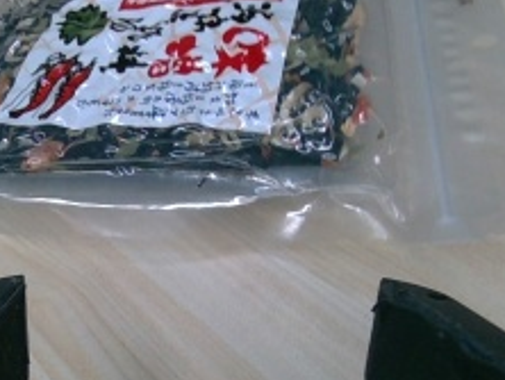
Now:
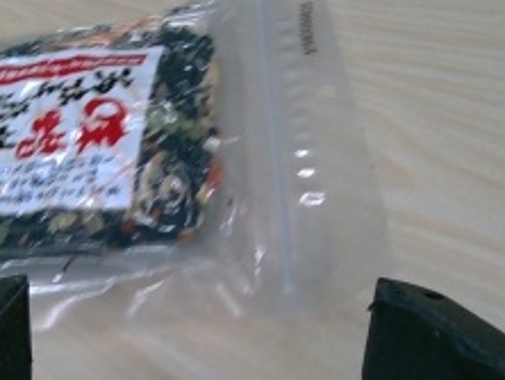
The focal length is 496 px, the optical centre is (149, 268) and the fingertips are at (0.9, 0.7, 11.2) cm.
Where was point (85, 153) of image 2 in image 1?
[223, 77]
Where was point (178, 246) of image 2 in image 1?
[322, 172]
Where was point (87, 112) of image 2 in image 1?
[226, 39]
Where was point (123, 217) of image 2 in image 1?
[263, 140]
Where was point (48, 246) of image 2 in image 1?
[184, 160]
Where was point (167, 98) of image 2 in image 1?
[308, 35]
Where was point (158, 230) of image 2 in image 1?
[300, 155]
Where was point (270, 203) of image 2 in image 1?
[424, 140]
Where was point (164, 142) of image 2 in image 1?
[307, 75]
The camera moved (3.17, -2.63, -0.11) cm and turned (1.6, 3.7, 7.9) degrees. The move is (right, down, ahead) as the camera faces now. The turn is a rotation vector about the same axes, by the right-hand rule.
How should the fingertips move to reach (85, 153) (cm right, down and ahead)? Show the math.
In image 1: (223, 77)
Lens distortion: small
With the camera's turn undone = (223, 77) rotated by (-1.6, -3.7, -7.9) degrees = (165, 88)
Shift in x = 165 - 85 = 80 px
Pixels from centre = 165 - 149 = 16 px
Depth = (focal length * move right - pixels from centre * move ahead) / shift = (496 * 3.17 - 16 * (-0.11)) / 80 = (1572.32 - (-1.76)) / 80 = 1574.08 / 80 = 19.7 cm
Right of the camera = (x - centre x) * depth / focal length = (85 - 149) * 19.7 / 496 = -2.5 cm
Down from the camera = (y - centre y) * depth / focal length = (153 - 268) * 19.7 / 496 = -4.6 cm
From the fingertips = (right, down, depth) - fingertips = (-2.5, -4.6, 19.7) - (0.9, 0.7, 11.2) = (-3.4, -5.3, 8.5) cm
Between the fingers? no
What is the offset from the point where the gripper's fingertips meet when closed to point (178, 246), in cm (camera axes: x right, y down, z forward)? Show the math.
In image 1: (322, 172)
Lens distortion: small
With the camera's turn undone = (322, 172) rotated by (-1.6, -3.7, -7.9) degrees = (273, 168)
Shift in x = 273 - 178 = 95 px
Pixels from centre = 273 - 149 = 124 px
Depth = (focal length * move right - pixels from centre * move ahead) / shift = (496 * 3.17 - 124 * (-0.11)) / 95 = (1572.32 - (-13.64)) / 95 = 1585.96 / 95 = 16.7 cm
Right of the camera = (x - centre x) * depth / focal length = (178 - 149) * 16.7 / 496 = 1.0 cm
Down from the camera = (y - centre y) * depth / focal length = (246 - 268) * 16.7 / 496 = -0.7 cm
From the fingertips = (right, down, depth) - fingertips = (1.0, -0.7, 16.7) - (0.9, 0.7, 11.2) = (0.1, -1.4, 5.5) cm
Between the fingers? no
